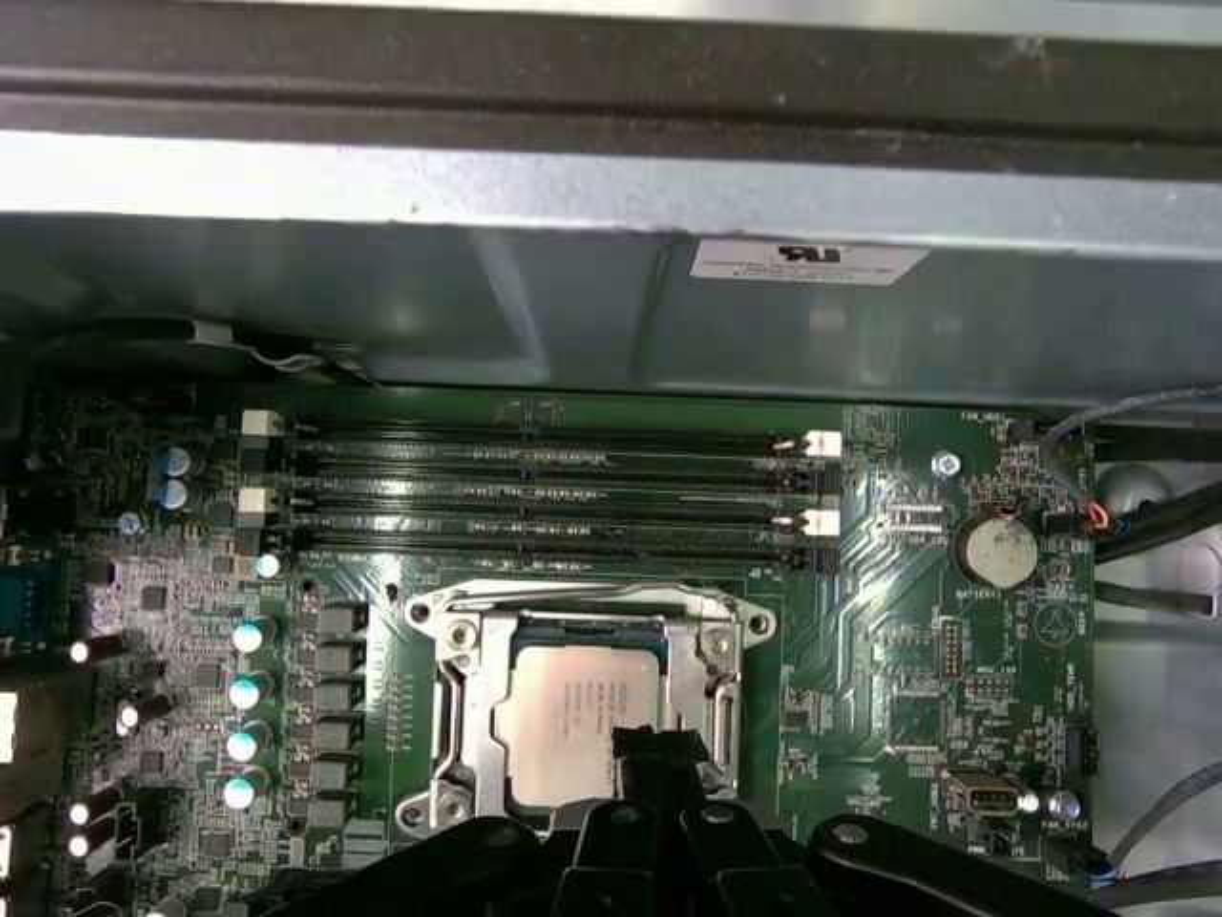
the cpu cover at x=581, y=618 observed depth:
20 centimetres
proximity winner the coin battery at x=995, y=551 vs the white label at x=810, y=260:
the white label
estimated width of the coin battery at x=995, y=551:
2 centimetres
